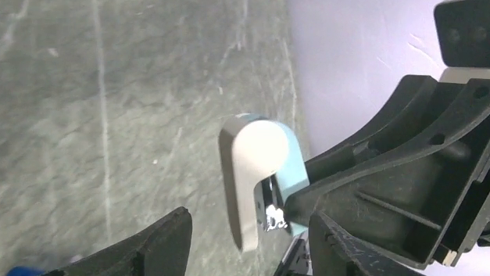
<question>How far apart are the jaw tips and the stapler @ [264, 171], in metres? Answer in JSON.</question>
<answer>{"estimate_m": 0.021}</answer>
